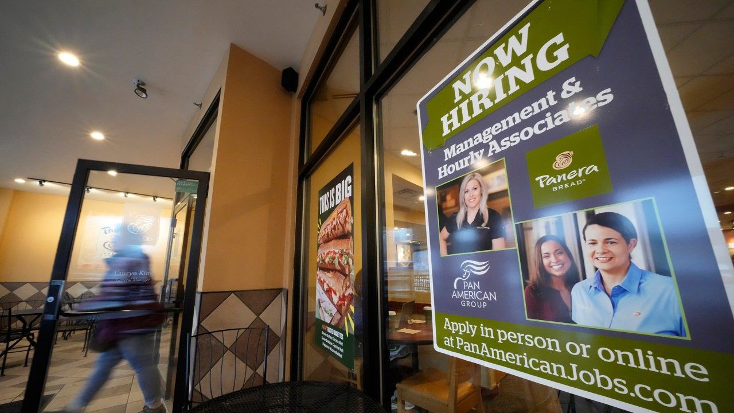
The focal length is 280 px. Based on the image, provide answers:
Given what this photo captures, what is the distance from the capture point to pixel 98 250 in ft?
7.93

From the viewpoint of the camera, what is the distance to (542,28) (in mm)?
812

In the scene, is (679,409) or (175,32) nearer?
(679,409)

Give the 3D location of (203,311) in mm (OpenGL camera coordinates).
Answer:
(-1265, -816, -2186)

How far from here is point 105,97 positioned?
11.7 ft

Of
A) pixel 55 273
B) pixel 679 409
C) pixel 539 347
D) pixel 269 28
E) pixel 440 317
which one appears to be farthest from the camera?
pixel 269 28

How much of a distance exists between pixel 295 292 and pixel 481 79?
2.23 meters

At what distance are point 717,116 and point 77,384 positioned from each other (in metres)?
5.37

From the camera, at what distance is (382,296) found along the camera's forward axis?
143cm

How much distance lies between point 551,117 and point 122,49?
3.88 m

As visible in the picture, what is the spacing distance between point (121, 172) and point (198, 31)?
58.6 inches

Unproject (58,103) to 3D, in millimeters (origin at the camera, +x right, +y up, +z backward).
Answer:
(-3963, 1324, -3625)

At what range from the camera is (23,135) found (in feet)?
14.3

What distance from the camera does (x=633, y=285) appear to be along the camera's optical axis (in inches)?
23.2

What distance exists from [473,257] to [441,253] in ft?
0.49

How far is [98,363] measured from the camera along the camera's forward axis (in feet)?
8.25

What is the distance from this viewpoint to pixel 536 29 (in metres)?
0.83

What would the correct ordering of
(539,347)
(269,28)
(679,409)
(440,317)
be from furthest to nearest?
(269,28), (440,317), (539,347), (679,409)

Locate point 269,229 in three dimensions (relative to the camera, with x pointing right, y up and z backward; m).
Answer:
(-0.92, -0.22, -2.66)

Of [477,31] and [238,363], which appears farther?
[238,363]

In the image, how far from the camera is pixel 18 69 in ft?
9.86

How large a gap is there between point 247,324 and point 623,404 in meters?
2.41

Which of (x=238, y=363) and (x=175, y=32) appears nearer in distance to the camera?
(x=238, y=363)
